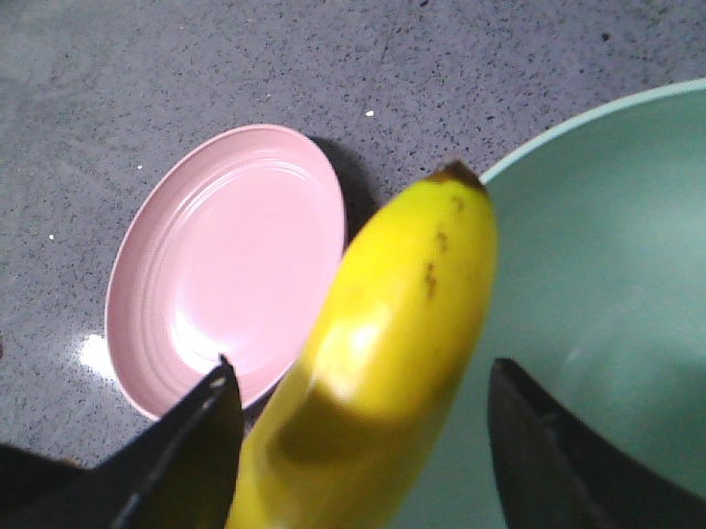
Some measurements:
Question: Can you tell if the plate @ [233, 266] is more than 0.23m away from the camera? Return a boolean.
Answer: True

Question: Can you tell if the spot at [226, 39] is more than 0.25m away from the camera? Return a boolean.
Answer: True

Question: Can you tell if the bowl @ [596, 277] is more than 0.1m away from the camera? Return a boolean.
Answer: True

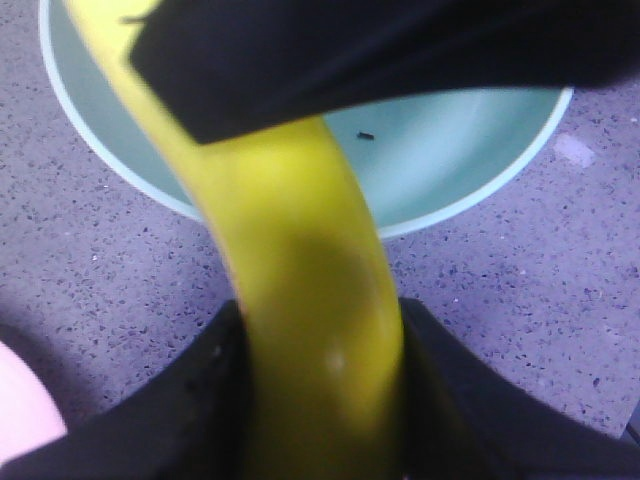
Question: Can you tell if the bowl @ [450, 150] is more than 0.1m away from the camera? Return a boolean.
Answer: True

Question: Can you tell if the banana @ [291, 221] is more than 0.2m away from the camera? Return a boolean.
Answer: False

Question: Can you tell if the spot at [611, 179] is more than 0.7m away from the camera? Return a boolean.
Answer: False

